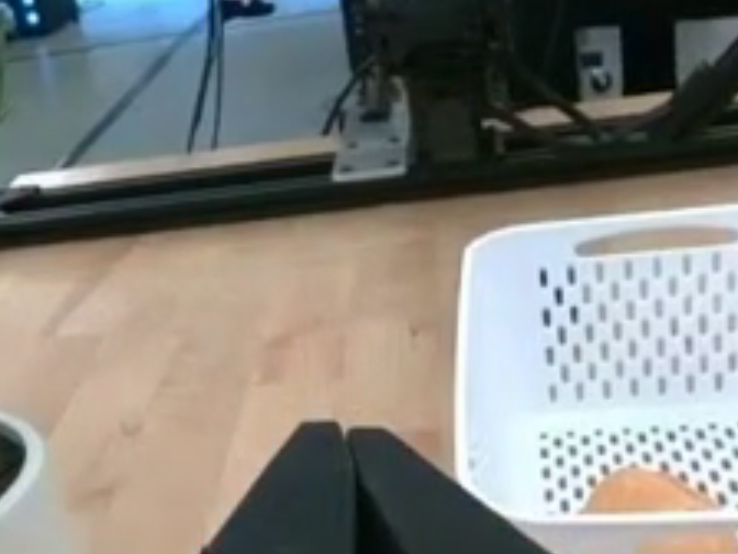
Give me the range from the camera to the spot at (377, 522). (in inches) 3.4 inches
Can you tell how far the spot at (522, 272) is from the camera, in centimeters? 43.6 centimeters
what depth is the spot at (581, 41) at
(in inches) 41.1 inches
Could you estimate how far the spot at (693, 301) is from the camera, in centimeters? 43.4 centimeters
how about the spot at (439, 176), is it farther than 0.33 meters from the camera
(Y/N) Y
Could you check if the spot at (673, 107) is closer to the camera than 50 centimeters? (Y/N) N
